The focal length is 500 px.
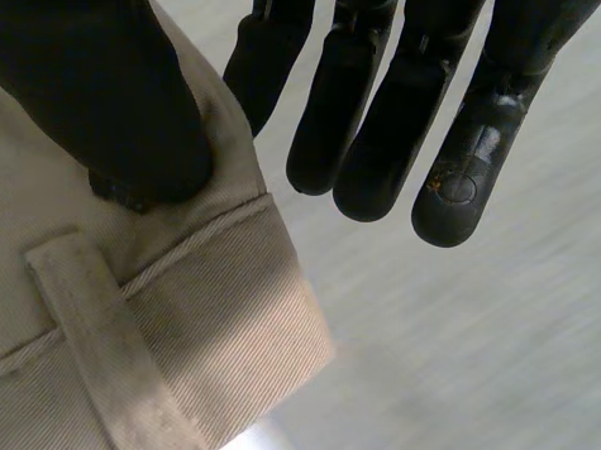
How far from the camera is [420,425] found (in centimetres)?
52.4

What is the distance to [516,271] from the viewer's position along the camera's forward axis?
0.504 metres

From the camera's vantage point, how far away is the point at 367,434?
1.764ft

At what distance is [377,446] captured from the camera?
0.535 m

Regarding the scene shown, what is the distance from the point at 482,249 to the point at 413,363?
140 mm

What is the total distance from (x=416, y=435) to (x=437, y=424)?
2.5 centimetres

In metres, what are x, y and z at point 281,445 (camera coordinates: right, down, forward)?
(-0.022, 0.251, 0.560)

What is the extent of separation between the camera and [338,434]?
54.5cm

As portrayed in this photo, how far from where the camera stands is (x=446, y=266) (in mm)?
521

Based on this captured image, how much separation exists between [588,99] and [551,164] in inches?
2.85

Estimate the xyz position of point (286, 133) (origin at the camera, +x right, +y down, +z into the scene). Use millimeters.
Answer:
(-16, -104, 567)

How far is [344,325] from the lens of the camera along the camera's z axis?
1.790ft

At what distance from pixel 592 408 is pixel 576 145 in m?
0.259

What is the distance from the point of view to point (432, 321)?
1.717 feet

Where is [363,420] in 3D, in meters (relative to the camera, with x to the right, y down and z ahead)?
(0.069, 0.213, 0.539)

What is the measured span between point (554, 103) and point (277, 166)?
29.3 cm

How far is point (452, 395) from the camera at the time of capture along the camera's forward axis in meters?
0.517

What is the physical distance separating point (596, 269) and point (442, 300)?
14.9cm
